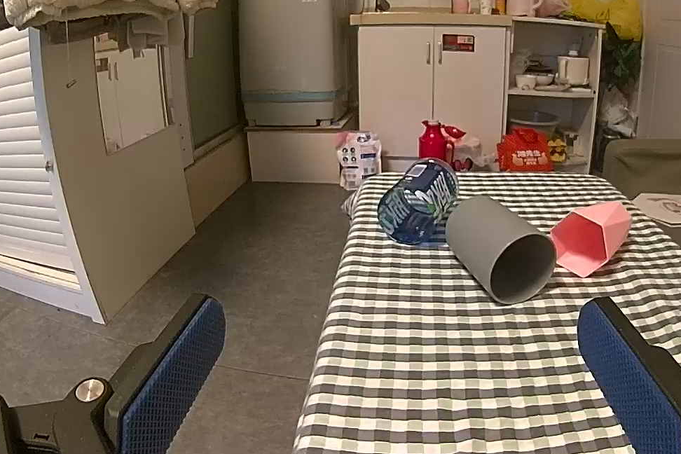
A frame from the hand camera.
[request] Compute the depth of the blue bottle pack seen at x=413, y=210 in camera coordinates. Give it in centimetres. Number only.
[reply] 45.7
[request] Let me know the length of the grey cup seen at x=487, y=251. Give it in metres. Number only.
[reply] 0.114
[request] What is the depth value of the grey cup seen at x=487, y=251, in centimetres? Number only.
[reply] 35.8
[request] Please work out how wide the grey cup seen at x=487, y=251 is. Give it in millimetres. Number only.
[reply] 68
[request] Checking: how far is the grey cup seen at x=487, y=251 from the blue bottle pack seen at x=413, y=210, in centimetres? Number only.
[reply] 11.9
